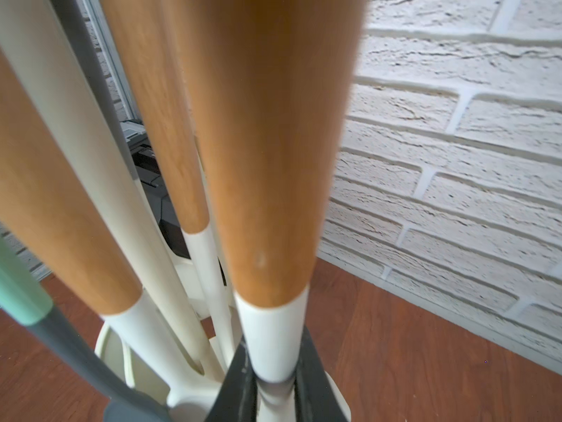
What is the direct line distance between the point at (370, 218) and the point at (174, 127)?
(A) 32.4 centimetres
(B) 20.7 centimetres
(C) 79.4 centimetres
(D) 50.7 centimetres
(A) 32.4 centimetres

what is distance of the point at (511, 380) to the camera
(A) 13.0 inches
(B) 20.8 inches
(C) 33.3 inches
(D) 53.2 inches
(A) 13.0 inches

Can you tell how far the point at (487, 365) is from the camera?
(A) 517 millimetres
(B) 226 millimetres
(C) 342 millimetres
(C) 342 millimetres

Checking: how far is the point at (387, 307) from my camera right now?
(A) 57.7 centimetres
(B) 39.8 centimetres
(B) 39.8 centimetres

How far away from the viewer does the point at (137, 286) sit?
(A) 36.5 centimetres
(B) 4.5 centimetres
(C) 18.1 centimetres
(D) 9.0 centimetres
(D) 9.0 centimetres

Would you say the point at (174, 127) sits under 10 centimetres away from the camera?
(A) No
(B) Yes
(B) Yes

